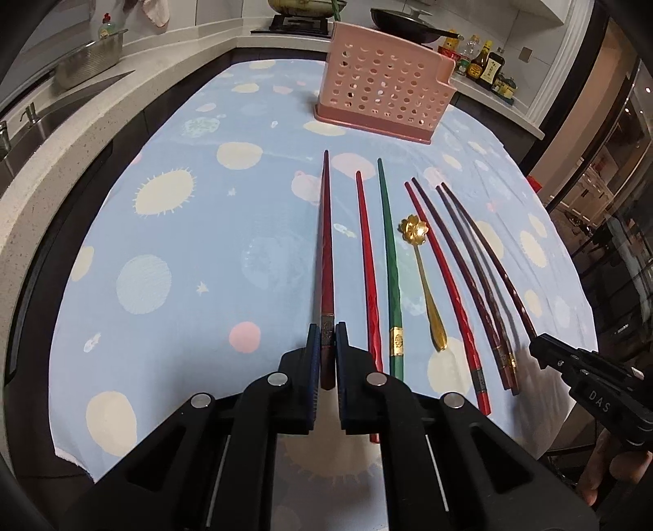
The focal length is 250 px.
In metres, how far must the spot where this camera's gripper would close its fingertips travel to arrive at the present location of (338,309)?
0.036

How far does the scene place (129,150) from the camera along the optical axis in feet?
0.806

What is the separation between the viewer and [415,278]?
0.628 feet

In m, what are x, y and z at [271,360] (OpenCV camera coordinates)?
(-0.033, 0.056, 0.138)

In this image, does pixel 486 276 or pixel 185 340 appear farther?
pixel 486 276

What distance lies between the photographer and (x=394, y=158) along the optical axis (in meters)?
0.283

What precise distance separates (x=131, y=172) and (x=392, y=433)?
1.011ft

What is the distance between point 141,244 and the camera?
0.159 metres

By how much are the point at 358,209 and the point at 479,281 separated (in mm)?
133

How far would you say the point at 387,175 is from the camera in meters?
0.259

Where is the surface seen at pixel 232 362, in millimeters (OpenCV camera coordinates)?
(-55, 57, 133)

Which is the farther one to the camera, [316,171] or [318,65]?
[318,65]

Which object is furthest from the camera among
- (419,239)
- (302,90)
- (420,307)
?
(302,90)

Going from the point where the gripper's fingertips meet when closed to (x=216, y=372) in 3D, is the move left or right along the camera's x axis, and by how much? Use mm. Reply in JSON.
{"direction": "left", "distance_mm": 64}

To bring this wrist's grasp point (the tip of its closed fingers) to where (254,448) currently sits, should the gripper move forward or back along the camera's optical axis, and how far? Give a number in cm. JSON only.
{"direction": "back", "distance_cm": 8.2}

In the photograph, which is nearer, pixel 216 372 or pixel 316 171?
pixel 216 372

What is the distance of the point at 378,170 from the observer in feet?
0.851

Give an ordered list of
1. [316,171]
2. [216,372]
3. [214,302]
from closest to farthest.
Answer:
[216,372]
[214,302]
[316,171]

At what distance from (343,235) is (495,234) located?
19.7 cm

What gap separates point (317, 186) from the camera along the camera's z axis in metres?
0.226

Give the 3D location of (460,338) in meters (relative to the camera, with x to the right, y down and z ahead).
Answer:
(0.104, 0.057, 0.170)

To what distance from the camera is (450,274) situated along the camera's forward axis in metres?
0.197

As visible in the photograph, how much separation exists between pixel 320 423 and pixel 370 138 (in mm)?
319

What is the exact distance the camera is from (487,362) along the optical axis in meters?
0.162

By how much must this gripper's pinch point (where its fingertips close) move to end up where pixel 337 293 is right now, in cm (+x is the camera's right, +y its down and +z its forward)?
(0.7, -1.6, 4.1)

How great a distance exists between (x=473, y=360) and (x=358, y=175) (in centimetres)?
20.2

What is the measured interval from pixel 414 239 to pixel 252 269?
0.135 m
